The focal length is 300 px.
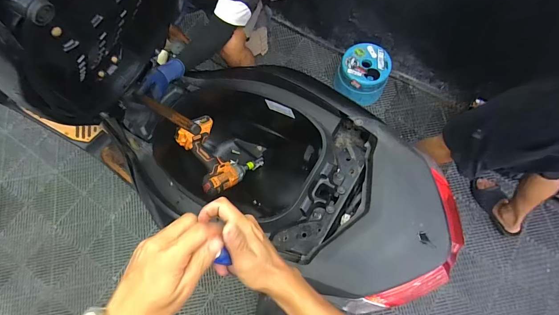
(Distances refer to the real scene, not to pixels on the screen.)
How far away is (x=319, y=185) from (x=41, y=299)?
1430 mm

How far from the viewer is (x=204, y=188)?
83.6 cm

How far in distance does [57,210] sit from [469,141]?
5.593 feet

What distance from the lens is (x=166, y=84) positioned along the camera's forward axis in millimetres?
863

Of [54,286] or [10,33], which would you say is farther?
[54,286]

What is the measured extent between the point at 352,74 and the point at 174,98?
847 mm

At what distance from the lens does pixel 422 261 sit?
51.3 centimetres

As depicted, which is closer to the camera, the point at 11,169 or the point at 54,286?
the point at 54,286

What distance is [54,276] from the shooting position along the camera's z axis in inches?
51.66

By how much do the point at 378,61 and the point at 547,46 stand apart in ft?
1.982

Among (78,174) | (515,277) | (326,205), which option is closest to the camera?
(326,205)

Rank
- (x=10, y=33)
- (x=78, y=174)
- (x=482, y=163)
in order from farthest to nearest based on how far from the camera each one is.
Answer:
(x=78, y=174) > (x=482, y=163) > (x=10, y=33)

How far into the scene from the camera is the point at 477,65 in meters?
1.235

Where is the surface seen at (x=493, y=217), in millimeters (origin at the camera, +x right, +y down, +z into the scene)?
(925, 261, 1317)

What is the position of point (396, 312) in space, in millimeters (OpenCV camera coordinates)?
(481, 642, 1241)

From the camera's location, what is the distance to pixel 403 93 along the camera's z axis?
1.592m

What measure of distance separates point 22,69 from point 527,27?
1399mm

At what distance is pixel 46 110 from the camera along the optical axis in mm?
459

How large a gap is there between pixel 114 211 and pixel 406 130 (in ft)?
4.801

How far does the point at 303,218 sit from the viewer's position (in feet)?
2.030

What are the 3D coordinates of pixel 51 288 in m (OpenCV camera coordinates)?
(-1.005, 0.577, 1.300)

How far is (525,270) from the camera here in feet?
4.279

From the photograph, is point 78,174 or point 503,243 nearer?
point 503,243
